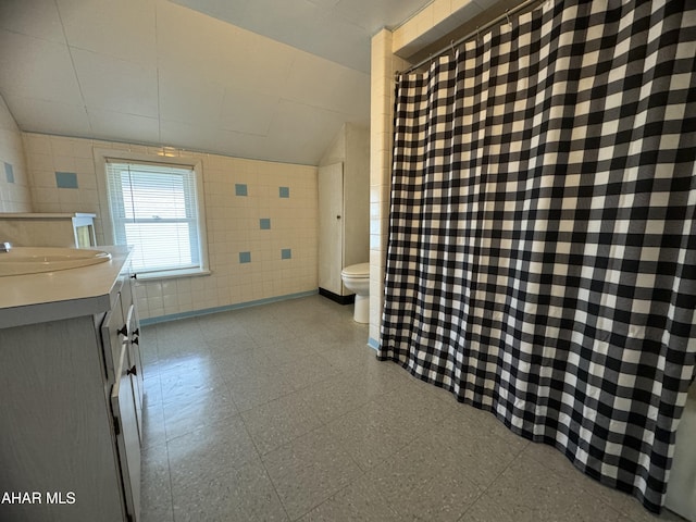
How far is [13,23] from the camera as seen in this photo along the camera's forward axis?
1.46 meters

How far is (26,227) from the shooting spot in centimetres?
148

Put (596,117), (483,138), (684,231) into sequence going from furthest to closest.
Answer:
(483,138) → (596,117) → (684,231)

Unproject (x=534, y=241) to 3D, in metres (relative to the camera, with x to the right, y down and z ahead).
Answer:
(0.78, -0.08, 1.12)

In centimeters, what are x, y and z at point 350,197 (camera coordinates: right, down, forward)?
(3, -68, 286)

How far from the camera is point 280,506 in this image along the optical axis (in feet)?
3.10

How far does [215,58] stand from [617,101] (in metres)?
2.26

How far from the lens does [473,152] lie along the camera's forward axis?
137 cm

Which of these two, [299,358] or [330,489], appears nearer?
[330,489]

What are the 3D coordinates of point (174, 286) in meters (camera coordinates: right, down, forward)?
(-1.65, 0.24, 2.56)

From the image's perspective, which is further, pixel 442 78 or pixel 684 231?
pixel 442 78

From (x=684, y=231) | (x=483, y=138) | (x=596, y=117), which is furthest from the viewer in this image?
(x=483, y=138)

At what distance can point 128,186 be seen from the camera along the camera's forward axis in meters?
2.32

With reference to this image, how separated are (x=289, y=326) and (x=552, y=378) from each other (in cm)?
192

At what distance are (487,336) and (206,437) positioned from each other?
1.43 metres

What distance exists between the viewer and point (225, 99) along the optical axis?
7.06 feet

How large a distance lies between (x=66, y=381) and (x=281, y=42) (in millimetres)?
2222

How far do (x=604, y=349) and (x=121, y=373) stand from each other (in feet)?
5.26

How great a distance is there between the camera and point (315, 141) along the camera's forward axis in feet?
9.31

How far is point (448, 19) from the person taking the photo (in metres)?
1.42

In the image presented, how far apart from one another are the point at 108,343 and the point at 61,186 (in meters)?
2.26

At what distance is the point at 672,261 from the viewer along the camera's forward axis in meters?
0.86
